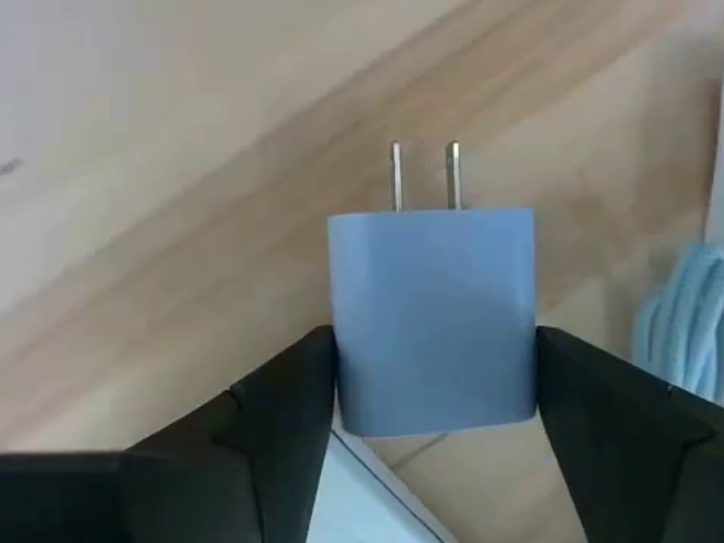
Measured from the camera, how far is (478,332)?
0.10 m

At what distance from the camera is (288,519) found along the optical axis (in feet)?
0.24

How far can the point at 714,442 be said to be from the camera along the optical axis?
5.7 centimetres

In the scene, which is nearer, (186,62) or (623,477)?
(623,477)

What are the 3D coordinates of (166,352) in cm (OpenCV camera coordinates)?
(-4.5, 1.9, 11.8)

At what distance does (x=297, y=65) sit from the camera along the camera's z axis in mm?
117

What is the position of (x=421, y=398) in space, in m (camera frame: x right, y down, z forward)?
(0.012, 0.025, 0.094)

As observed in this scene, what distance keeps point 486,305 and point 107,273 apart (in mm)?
87

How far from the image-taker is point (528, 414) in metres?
0.10

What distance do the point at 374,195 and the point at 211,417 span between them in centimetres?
6.6

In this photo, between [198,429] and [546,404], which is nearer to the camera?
[198,429]

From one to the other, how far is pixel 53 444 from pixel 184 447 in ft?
0.26

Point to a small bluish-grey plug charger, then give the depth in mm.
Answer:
(429, 308), 94 mm

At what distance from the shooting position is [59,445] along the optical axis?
119mm

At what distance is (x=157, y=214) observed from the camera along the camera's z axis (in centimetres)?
11.8

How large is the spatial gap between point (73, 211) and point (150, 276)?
0.90 inches

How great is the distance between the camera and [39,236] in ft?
0.39
